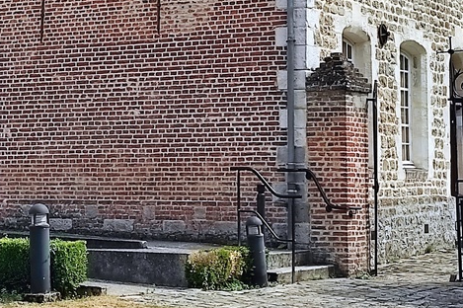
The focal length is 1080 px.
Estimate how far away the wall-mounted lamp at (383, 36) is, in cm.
1529.7
